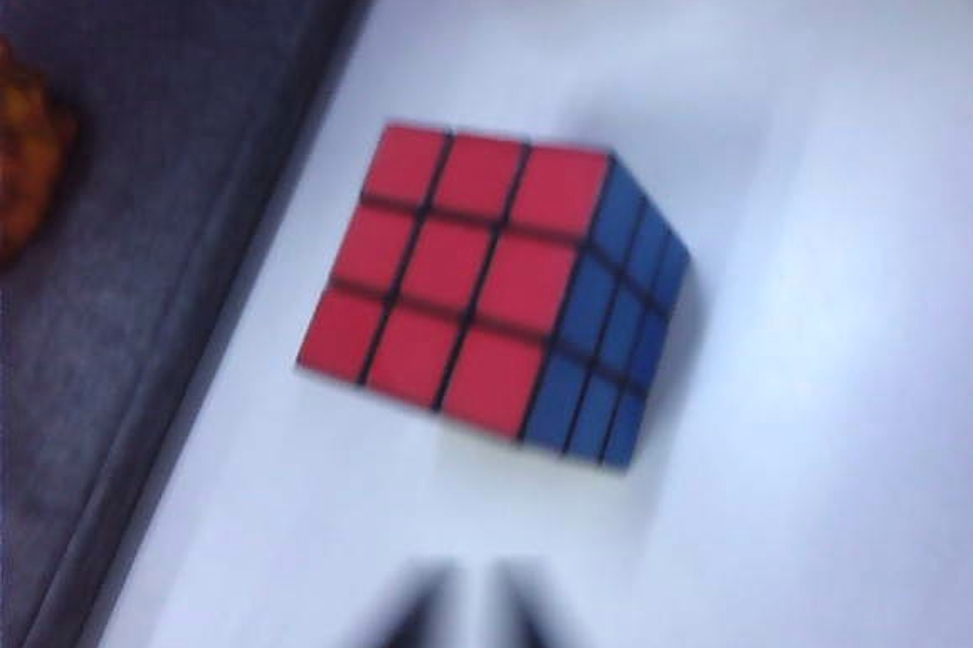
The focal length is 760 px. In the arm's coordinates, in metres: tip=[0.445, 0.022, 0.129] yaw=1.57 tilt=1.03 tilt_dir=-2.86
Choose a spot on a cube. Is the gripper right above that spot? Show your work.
Cube: at (506, 276)
Spot straight below the gripper: (675, 593)
Error right in the image: about -0.013 m
Error up in the image: about 0.053 m
Image right, in the arm's axes = (cos(yaw), sin(yaw)) = (cos(1.57), sin(1.57)) = (0.001, 1.000)
Image up, in the arm's axes = (-sin(yaw), cos(yaw)) = (-1.000, 0.001)
Move = error right * image right + error up * image up = -0.013 * (0.001, 1.000) + 0.053 * (-1.000, 0.001) = (-0.053, -0.013) m
New position = tip + move = (0.445, 0.022) + (-0.053, -0.013) = (0.392, 0.009) m
Length of the move = sqrt((-0.053)^2 + (-0.013)^2) = 0.055 m
Lined up (within 0.02 m)? 0.055 >= 0.02, so no
